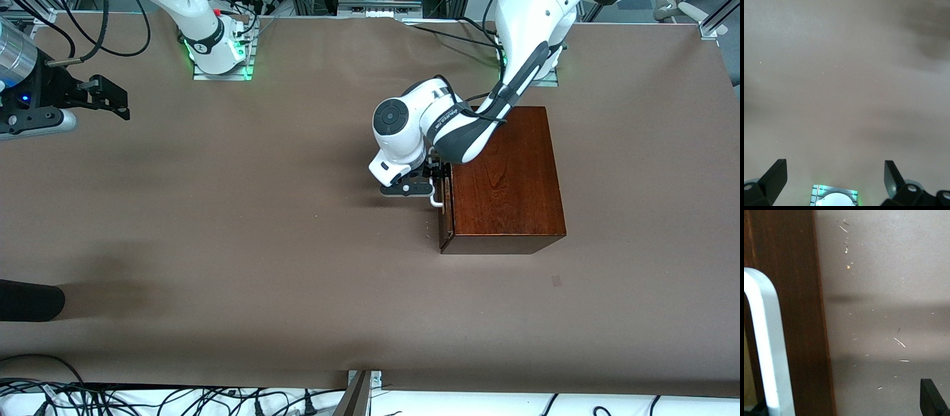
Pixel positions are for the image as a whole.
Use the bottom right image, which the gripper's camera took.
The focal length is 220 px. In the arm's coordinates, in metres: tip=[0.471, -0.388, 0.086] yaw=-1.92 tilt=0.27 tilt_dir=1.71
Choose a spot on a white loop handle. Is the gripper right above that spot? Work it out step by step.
White loop handle: pixel (762, 336)
Going straight down, the gripper lands at: (879, 343)
Error right in the image ≈ -0.031 m
Error up in the image ≈ 0.058 m
Image right, in the arm's axes = (cos(yaw), sin(yaw)) = (cos(-1.92), sin(-1.92)) = (-0.342, -0.940)
Image up, in the arm's axes = (-sin(yaw), cos(yaw)) = (0.940, -0.342)
Move = error right · image right + error up · image up = -0.031 · (-0.342, -0.940) + 0.058 · (0.940, -0.342) = (0.065, 0.009) m
New position = tip + move = (0.471, -0.388) + (0.065, 0.009) = (0.536, -0.379) m
Distance to move = √(0.065² + 0.009²) = 0.066 m
Lined up (within 0.02 m)? 0.066 ≥ 0.02, so no
